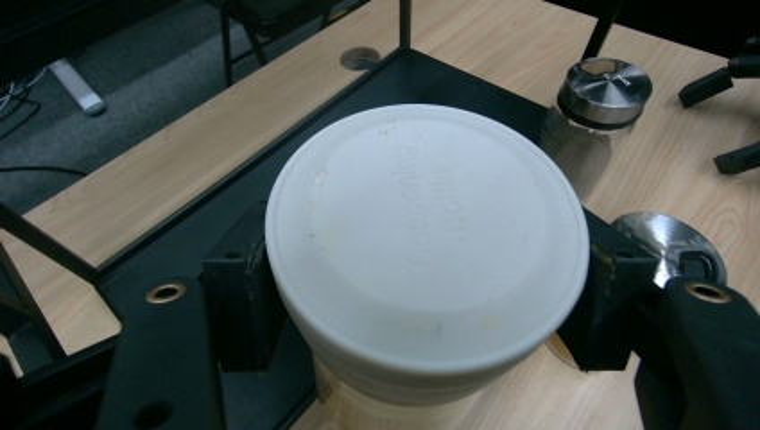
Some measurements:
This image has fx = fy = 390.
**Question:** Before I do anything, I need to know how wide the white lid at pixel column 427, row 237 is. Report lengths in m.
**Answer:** Somewhere near 0.065 m.

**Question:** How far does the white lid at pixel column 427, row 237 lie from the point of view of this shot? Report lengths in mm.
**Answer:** I'd say 78 mm.

